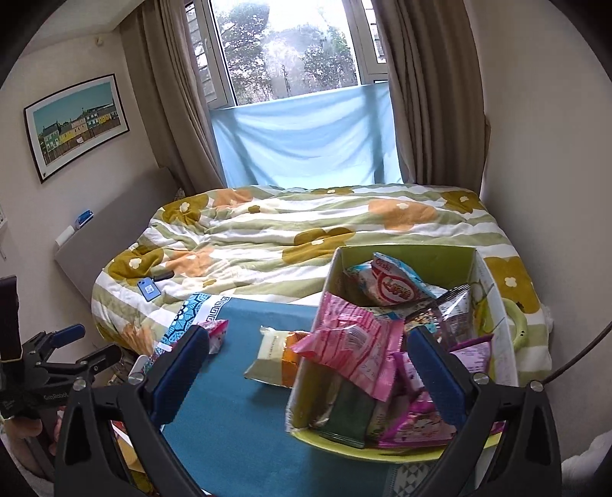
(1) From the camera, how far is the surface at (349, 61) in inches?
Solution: Measured from the camera, the surface at (349, 61) is 39.1 in away.
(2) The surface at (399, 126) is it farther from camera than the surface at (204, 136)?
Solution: no
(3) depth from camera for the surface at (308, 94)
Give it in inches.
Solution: Looking through the camera, the surface at (308, 94) is about 44.9 in away.
